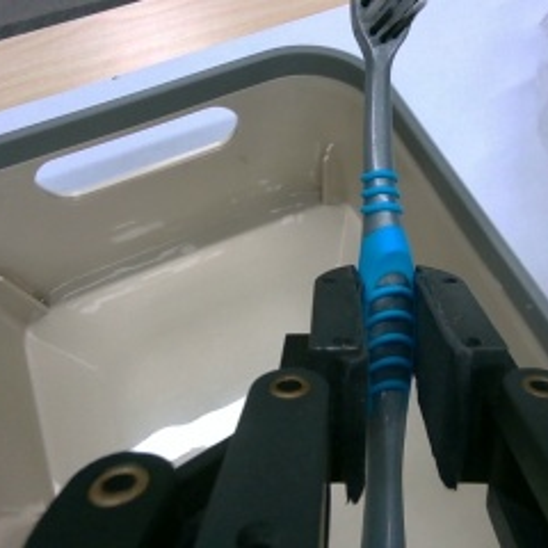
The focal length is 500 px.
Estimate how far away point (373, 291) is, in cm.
8.9
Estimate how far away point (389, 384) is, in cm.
8.6
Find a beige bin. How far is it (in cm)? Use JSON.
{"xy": [81, 313], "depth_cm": 23.8}
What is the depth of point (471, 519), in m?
0.200
